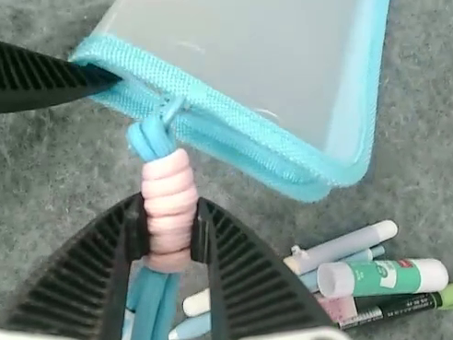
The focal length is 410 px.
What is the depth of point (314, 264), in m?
0.26
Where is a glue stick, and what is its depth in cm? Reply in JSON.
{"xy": [384, 275], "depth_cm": 24.9}
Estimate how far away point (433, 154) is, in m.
0.28
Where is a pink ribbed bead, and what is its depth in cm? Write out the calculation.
Position in the image: (168, 184)
Edge pixels: (167, 157), (175, 271)
Size in pixels = sqrt((175 - 167)^2 + (271 - 157)^2) = 114 px
Actual size: about 3.6 cm
Depth = focal length * actual size / size in pixels = 410 * 3.6 / 114 = 12.9 cm
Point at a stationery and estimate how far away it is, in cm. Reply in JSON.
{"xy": [361, 276], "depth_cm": 24.5}
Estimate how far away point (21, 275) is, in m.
0.24
